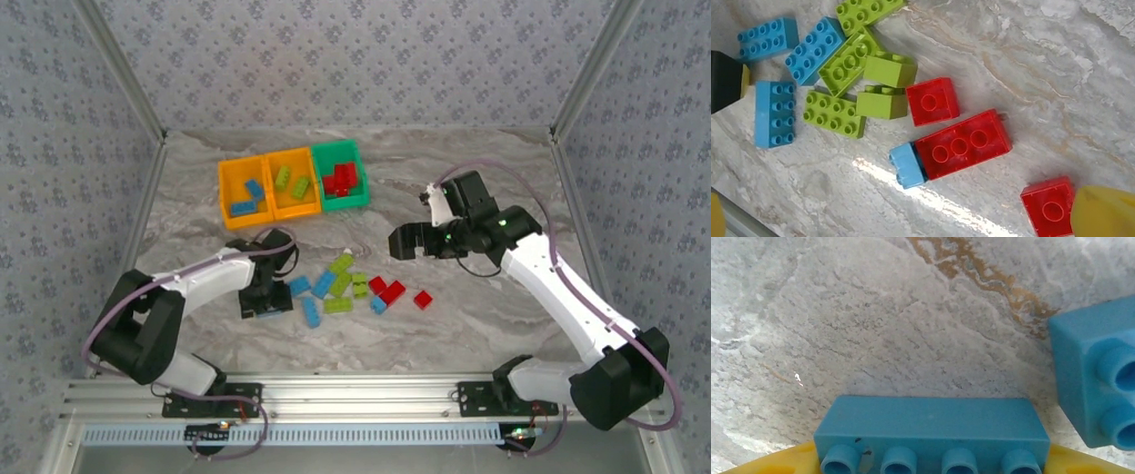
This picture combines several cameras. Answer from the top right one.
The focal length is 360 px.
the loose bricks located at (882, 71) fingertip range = 190 mm.
